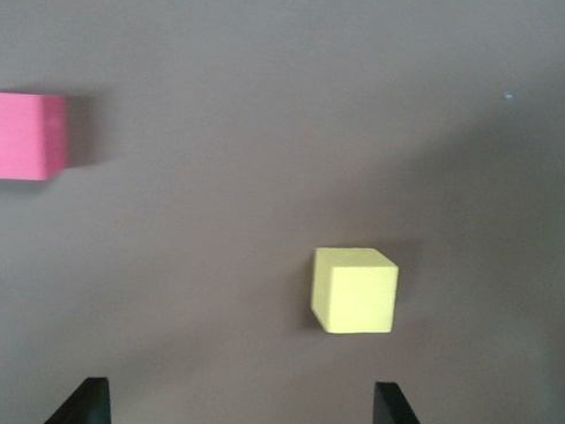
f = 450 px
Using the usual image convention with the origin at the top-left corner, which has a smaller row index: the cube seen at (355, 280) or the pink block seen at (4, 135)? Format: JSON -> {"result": "the pink block"}
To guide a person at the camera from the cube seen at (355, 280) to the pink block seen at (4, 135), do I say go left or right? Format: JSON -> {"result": "left"}
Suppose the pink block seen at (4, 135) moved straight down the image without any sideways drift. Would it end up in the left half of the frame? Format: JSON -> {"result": "yes"}
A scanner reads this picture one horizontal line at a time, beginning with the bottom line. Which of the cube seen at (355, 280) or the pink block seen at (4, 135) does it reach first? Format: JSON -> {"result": "the cube"}
